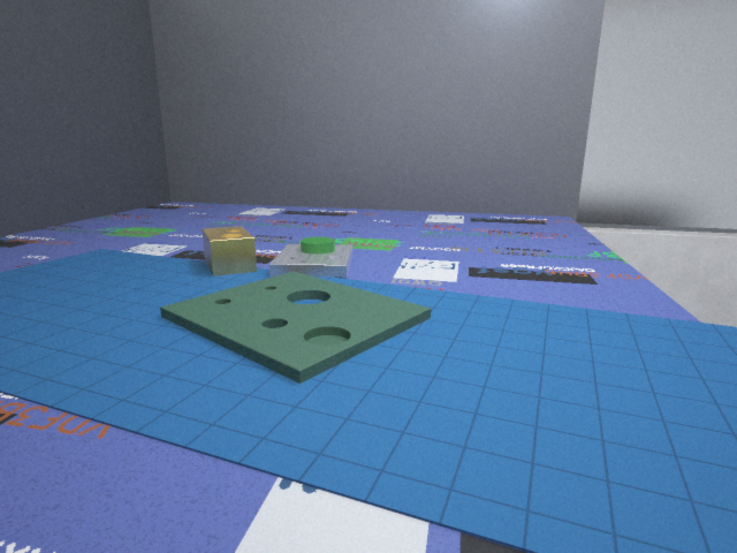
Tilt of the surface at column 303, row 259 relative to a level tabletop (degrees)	2
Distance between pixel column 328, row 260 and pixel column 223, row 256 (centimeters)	11
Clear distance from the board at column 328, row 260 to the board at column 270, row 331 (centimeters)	1
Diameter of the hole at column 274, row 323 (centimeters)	2
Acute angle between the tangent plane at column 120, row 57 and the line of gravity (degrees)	0
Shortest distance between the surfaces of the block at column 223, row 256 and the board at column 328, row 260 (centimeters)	2
